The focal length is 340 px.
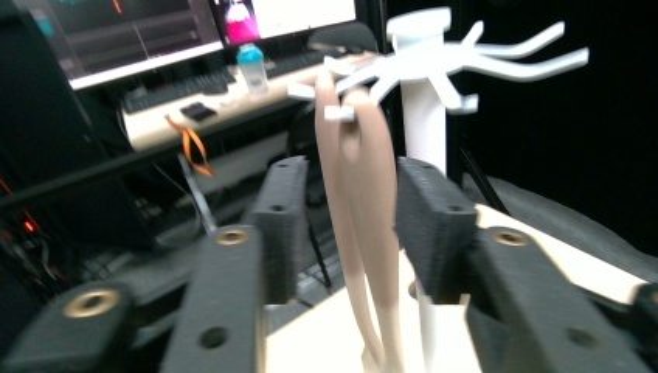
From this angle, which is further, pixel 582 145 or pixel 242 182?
pixel 242 182

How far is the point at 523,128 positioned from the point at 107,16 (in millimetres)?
1604

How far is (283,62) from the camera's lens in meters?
1.502

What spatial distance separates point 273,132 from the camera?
1777 mm

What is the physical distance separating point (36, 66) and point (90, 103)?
225 millimetres

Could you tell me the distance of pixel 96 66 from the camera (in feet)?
4.031

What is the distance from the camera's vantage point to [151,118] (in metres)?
1.171

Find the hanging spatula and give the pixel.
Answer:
(365, 233)

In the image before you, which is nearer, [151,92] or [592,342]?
[592,342]

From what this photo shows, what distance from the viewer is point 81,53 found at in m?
1.193

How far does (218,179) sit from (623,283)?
153.4cm

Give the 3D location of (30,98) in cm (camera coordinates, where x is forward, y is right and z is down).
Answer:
(117.9, -105.2, -31.1)

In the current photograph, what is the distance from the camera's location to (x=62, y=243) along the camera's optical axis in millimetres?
1651

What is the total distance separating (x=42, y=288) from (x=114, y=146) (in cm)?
66.7

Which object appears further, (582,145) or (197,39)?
(197,39)

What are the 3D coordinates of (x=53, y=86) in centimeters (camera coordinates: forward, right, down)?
(112.9, -93.0, -33.9)

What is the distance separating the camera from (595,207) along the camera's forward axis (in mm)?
1216

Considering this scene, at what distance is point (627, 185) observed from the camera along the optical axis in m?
1.094
